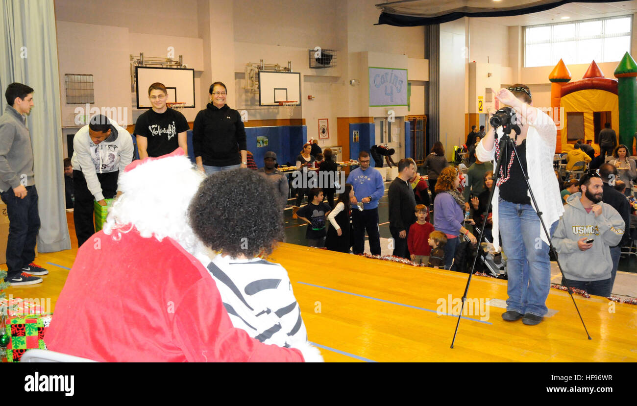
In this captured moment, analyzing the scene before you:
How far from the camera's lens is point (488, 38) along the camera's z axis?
24.6 m

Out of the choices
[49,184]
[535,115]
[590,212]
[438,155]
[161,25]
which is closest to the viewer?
[535,115]

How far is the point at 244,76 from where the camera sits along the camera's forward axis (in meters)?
14.5

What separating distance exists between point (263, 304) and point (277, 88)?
13614 millimetres

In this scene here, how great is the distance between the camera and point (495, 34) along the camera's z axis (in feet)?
82.4

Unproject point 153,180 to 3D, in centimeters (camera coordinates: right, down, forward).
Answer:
(-53, -7, 171)

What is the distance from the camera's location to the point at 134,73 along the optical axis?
1164 centimetres

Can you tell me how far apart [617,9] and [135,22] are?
19.5 metres

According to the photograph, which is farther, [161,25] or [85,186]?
[161,25]

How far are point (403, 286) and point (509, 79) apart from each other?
2411cm

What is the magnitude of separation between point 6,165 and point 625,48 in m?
25.3

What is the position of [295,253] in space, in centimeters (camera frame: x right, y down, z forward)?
(-26, 57, 607)

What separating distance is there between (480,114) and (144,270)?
77.3 feet

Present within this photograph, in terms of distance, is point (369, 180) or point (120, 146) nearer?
point (120, 146)

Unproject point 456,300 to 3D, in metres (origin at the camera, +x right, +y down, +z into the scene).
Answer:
(1.11, 0.79, 4.33)

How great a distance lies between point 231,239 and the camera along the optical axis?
169cm

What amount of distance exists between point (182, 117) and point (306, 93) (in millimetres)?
11282

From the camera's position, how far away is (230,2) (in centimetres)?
1357

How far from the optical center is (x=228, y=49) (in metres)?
13.6

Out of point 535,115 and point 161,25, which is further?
point 161,25

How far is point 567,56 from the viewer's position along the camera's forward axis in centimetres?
2481

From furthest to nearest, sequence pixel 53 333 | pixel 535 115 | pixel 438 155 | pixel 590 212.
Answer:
pixel 438 155 > pixel 590 212 > pixel 535 115 > pixel 53 333

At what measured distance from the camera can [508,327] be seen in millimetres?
3701
